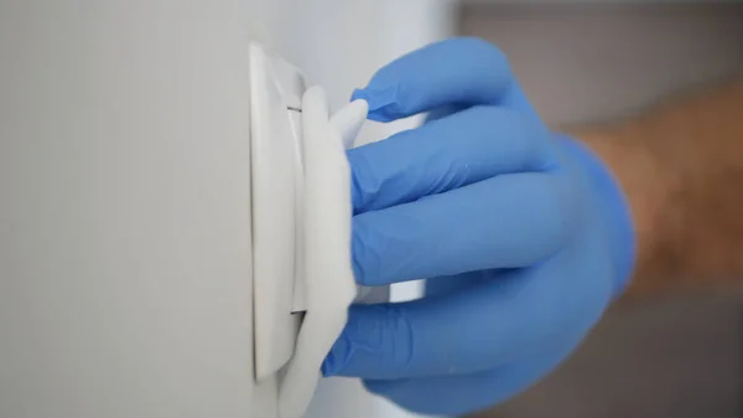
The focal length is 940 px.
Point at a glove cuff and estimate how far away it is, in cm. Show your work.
Position in the image: (608, 210)
Endpoints: (571, 138), (630, 278)
Size in the image = √((630 - 571)² + (278 - 138)²) = 152 px
Physical size ≈ 4.6 cm
Distance from the camera = focal length × physical size / size in the image = 940 × 4.6 / 152 = 28.4 cm
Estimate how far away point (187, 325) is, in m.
0.164
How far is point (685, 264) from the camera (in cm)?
31.0
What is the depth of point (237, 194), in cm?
17.2
